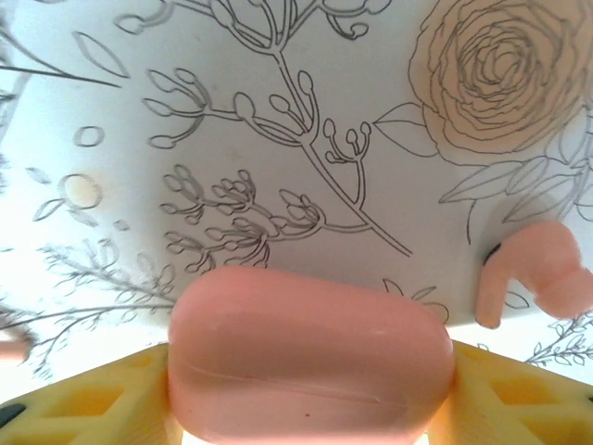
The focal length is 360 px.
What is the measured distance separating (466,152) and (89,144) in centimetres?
8.4

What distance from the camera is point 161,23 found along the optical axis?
0.07m

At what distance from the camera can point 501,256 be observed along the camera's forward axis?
87 mm

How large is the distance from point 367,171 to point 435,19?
33mm

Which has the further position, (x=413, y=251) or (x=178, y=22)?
(x=413, y=251)

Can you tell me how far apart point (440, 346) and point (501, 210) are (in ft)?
0.12

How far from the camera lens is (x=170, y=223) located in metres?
0.09

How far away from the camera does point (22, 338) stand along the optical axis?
10.2 centimetres

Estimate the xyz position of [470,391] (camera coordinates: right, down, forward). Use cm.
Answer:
(3.2, 3.1, 6.6)

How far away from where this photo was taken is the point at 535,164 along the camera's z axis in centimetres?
8.2

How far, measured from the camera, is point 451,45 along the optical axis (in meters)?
0.07

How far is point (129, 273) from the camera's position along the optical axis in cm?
9.3

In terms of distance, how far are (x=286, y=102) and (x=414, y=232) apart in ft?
0.14

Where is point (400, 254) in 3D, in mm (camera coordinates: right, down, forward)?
(26, 8, 92)

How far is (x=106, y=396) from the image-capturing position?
0.07m
